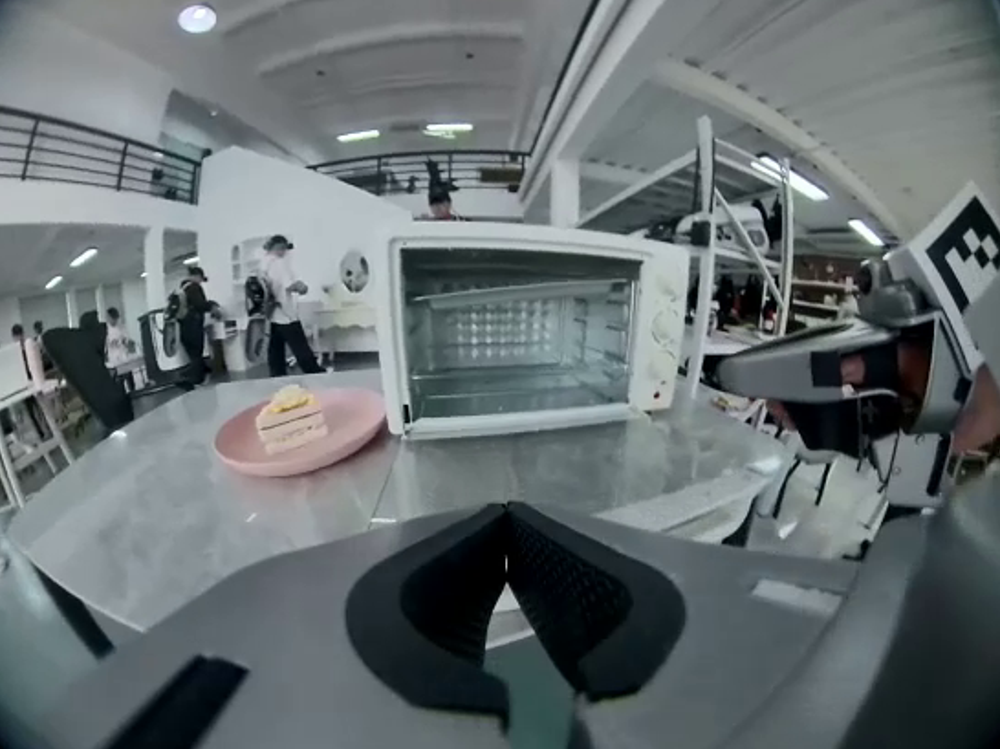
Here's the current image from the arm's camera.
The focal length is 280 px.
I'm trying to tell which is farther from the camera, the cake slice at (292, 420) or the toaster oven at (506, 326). The more distant is the toaster oven.
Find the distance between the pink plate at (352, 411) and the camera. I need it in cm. It's about 38.4 cm away.
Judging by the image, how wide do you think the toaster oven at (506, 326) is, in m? Looks like 0.259 m.
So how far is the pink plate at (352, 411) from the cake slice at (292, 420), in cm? About 9.7 cm, straight-line.
